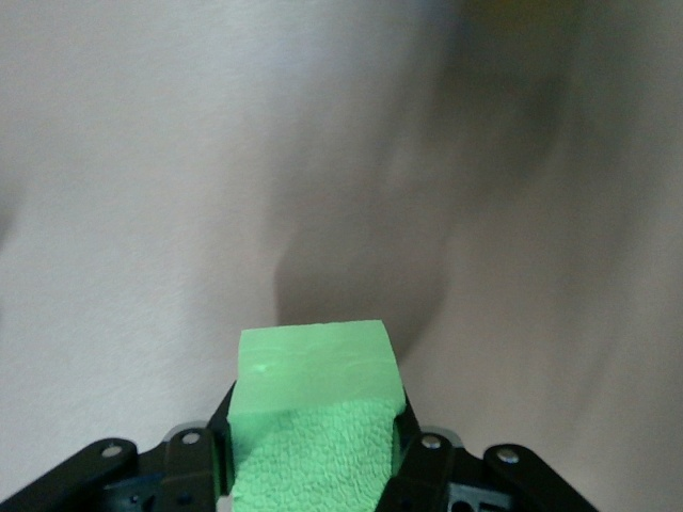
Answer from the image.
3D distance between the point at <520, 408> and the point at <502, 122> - 16.1 cm.
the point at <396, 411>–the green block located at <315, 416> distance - 2.6 cm.
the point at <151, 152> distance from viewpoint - 18.3 cm.
